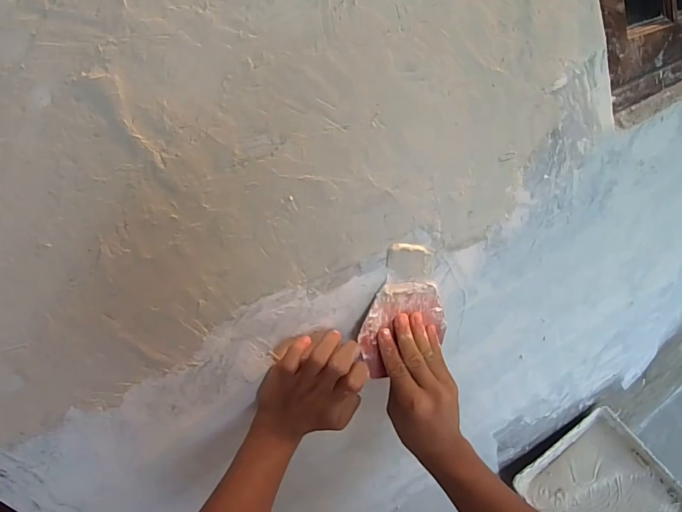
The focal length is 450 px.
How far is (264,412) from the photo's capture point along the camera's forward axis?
438 millimetres

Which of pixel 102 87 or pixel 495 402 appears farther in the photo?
pixel 495 402

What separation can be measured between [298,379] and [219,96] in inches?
10.59

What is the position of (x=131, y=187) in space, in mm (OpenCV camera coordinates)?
(-152, -51, 300)

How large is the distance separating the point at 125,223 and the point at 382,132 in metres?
0.21

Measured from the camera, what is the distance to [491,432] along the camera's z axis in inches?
27.89

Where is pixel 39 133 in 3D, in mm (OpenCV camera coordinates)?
(-208, -87, 253)

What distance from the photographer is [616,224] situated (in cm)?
53.4

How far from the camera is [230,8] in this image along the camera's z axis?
26.2 cm

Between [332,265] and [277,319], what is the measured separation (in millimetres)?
72

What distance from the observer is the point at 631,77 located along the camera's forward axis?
0.45 metres

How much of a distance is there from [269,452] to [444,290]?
0.24m

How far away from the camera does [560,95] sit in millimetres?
390

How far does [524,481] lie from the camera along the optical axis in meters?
0.82

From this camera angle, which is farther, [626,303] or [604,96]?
[626,303]

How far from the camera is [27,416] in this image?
36.3 centimetres

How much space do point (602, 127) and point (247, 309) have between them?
0.42 m

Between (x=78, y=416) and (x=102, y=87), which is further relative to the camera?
(x=78, y=416)

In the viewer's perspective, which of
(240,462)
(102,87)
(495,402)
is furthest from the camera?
(495,402)

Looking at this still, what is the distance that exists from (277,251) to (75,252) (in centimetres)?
16.8

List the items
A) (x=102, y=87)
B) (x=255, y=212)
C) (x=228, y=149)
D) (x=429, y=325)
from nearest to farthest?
(x=102, y=87), (x=228, y=149), (x=255, y=212), (x=429, y=325)

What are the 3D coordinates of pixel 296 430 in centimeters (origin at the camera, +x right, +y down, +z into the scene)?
(-4.5, 17.6, 42.8)

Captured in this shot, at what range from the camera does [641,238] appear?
22.92 inches
